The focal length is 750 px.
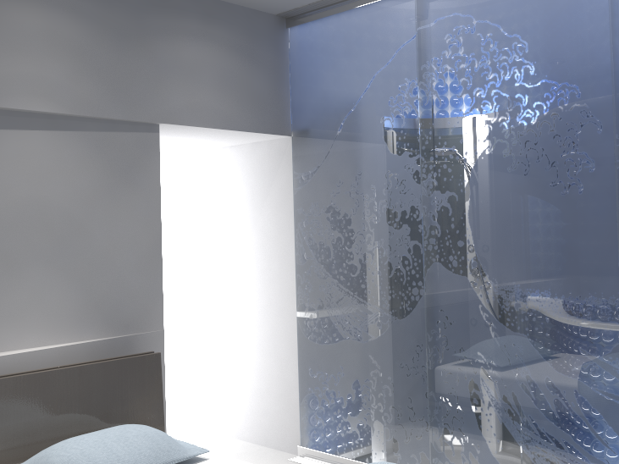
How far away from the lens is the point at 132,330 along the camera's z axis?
12.9ft

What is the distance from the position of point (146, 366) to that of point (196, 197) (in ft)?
6.43

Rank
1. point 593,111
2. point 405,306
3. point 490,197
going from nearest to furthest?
point 593,111 → point 490,197 → point 405,306

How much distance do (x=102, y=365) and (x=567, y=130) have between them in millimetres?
2400

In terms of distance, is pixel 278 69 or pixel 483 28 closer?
pixel 483 28

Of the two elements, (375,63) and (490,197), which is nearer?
(490,197)

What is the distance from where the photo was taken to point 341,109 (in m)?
4.38

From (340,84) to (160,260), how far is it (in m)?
1.45

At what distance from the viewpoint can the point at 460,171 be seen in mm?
3757

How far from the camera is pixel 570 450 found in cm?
337

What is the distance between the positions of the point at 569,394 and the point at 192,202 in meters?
3.10

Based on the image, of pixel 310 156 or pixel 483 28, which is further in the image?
pixel 310 156

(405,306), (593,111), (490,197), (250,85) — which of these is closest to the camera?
(593,111)

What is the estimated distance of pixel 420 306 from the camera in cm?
399

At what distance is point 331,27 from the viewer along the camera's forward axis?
14.5 ft

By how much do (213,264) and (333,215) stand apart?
125cm

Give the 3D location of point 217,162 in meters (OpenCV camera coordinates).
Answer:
(-0.64, -0.49, 5.29)

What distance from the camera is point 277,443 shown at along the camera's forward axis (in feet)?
16.0

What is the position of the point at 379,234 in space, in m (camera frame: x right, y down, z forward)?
(0.39, 0.02, 4.19)

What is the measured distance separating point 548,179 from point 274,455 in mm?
2506

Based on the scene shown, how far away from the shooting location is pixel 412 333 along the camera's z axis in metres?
4.03

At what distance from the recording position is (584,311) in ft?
10.8

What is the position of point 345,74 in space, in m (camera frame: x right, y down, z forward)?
(0.21, -0.92, 4.35)
